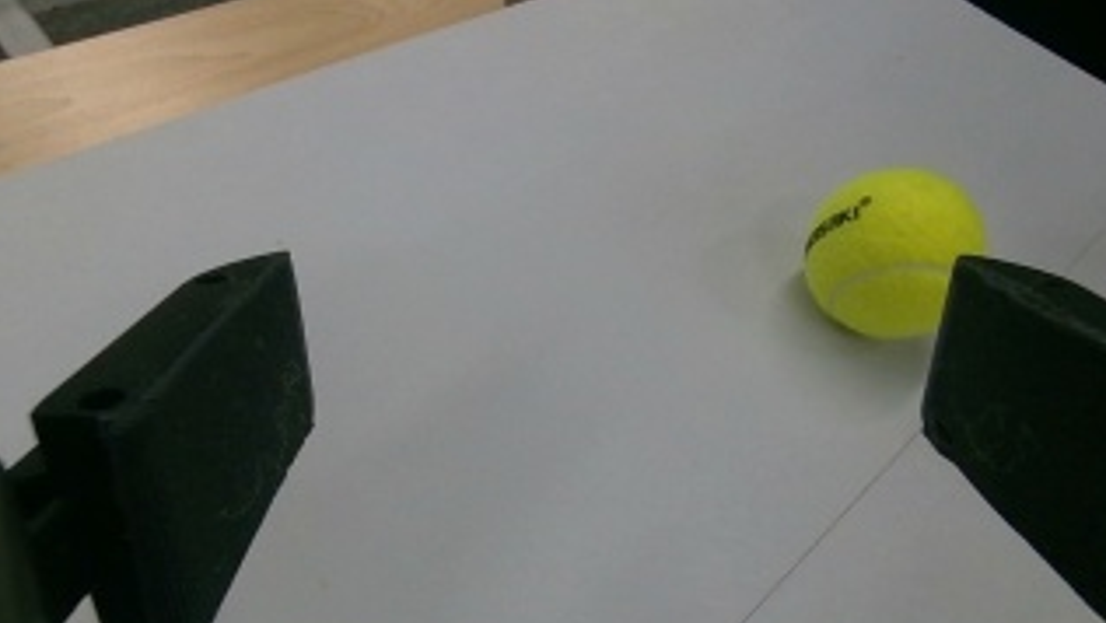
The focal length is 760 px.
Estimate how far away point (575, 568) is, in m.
0.235
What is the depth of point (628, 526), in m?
0.246
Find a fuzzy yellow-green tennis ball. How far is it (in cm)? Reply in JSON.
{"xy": [897, 222], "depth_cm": 27.0}
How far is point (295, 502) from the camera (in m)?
0.230
